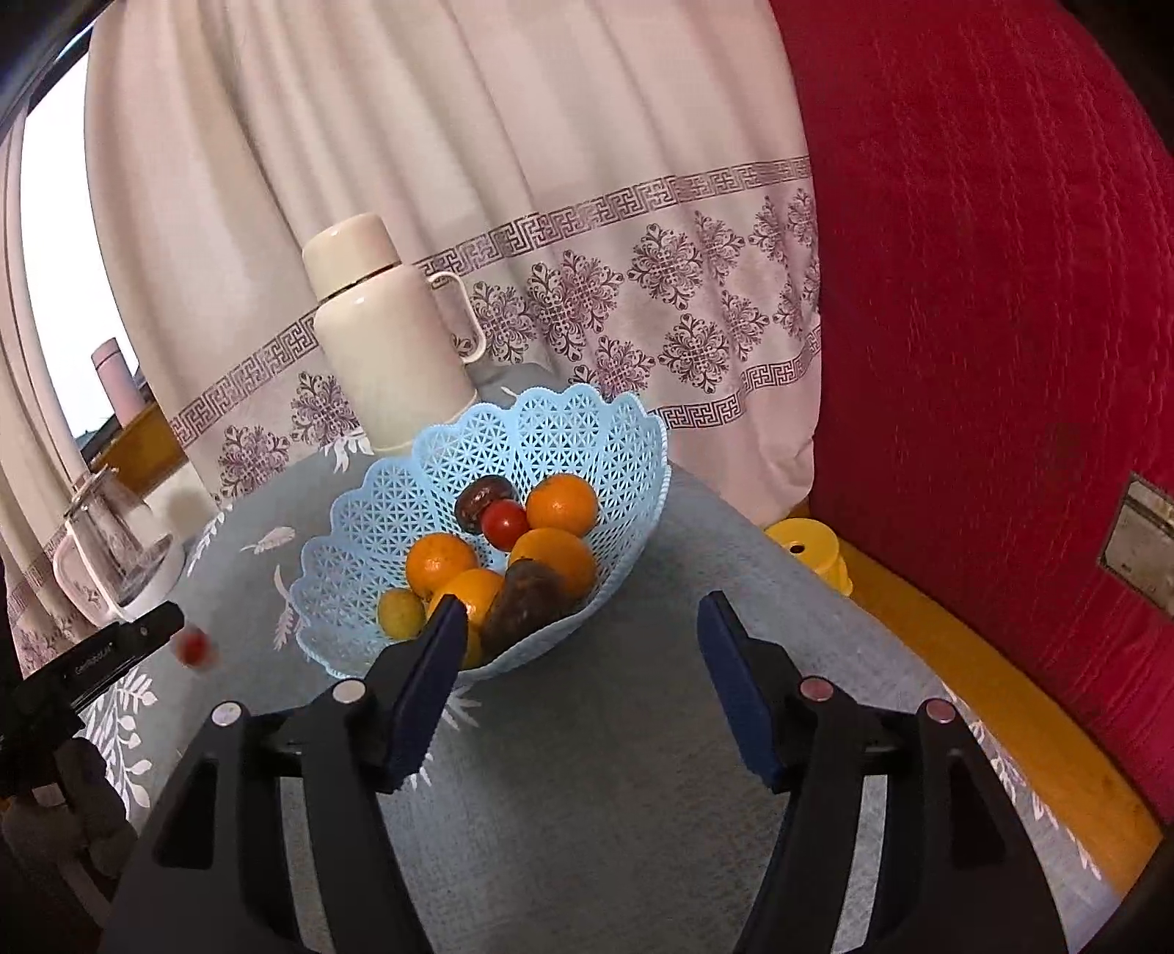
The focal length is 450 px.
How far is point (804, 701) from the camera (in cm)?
7.0
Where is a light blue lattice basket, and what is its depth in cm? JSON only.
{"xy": [617, 445], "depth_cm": 25.8}
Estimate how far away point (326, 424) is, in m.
0.598
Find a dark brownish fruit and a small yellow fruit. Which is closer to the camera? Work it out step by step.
Dark brownish fruit: at (532, 601), depth ≈ 15.8 cm
Small yellow fruit: at (401, 610), depth ≈ 20.8 cm
Comparison: 15.8 < 20.8
Closer to the camera: dark brownish fruit
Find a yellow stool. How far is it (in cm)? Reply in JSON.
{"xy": [808, 541], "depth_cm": 91.2}
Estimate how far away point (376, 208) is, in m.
0.499
